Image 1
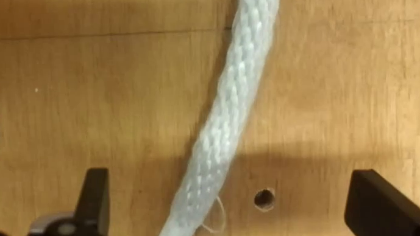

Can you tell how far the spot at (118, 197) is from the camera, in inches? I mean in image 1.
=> The spot at (118, 197) appears at a camera distance of 8.0 inches.
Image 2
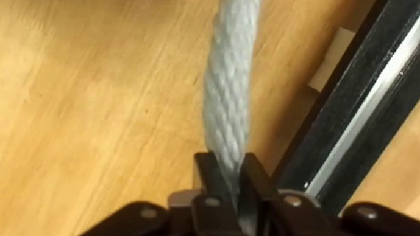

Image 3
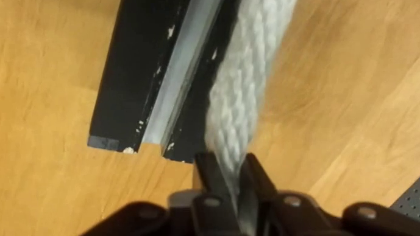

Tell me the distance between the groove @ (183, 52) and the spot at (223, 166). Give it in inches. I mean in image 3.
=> In the real scene, the groove @ (183, 52) and the spot at (223, 166) are separated by 2.6 inches, point to point.
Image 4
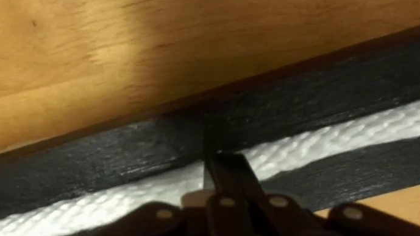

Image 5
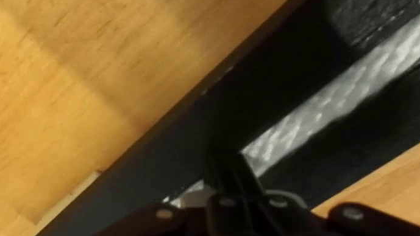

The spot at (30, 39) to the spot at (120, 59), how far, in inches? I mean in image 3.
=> The spot at (120, 59) lies at a distance from the spot at (30, 39) of about 3.1 inches.
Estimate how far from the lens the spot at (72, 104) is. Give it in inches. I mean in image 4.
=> Seen from the camera, the spot at (72, 104) lies at a depth of 9.3 inches.
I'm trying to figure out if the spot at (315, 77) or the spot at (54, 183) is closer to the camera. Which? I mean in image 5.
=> Of the spot at (315, 77) and the spot at (54, 183), the shallower in depth is the spot at (315, 77).
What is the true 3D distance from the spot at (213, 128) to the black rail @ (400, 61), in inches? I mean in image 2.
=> Between the spot at (213, 128) and the black rail @ (400, 61), the distance is 8.7 inches.
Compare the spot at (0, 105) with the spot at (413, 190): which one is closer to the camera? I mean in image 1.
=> Comparing how far the spot at (0, 105) and the spot at (413, 190) are from the camera, the nearer is the spot at (0, 105).
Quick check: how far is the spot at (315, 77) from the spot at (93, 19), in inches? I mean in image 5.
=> A straight line from the spot at (315, 77) to the spot at (93, 19) would be 4.1 inches long.
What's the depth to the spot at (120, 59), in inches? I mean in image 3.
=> The photo places the spot at (120, 59) at a depth of 7.9 inches.
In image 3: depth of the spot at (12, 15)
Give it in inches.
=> The scene depth at the spot at (12, 15) is 9.4 inches.
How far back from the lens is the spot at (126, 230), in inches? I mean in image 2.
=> The estimated depth of the spot at (126, 230) from the camera is 4.3 inches.
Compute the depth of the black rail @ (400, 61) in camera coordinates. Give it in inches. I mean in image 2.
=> The black rail @ (400, 61) sits 13.1 inches from the camera.
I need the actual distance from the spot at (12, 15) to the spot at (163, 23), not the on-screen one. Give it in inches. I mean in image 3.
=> distance from the spot at (12, 15) to the spot at (163, 23) is roughly 4.0 inches
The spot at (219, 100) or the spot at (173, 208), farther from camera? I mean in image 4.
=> Seen from the camera, of the spot at (219, 100) and the spot at (173, 208) the further one is the spot at (219, 100).
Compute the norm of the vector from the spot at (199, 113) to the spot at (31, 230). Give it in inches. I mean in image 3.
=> The spot at (199, 113) and the spot at (31, 230) are 8.0 inches apart.
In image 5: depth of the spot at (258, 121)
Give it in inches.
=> The photo places the spot at (258, 121) at a depth of 6.6 inches.
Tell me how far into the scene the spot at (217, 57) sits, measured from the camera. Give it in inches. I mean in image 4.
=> The estimated depth of the spot at (217, 57) from the camera is 9.3 inches.
